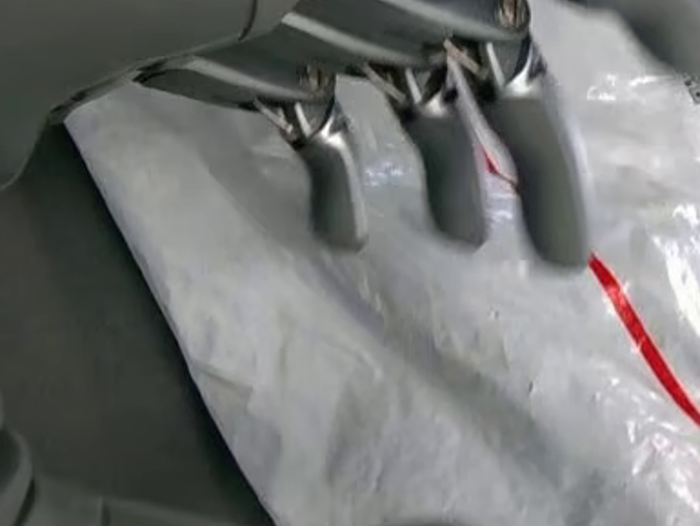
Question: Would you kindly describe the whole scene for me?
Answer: Grey mechanical fingers extend from the top of the view over a crinkled, glossy, silvery-white plastic bag or sheet. A thin red stripe runs across the right side of the plastic, and light glints off its creases. A dark grey surface is visible on the left.

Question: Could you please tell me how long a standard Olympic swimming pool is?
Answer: A standard Olympic swimming pool is 50 metres long.

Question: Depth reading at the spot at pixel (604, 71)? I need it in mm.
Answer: 221 mm.

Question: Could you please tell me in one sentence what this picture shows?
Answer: A grey robotic hand with several fingers is reaching over a shiny, wrinkled silvery-white plastic bag or sheet with a red line on it.

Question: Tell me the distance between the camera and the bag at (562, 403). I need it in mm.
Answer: 163 mm.

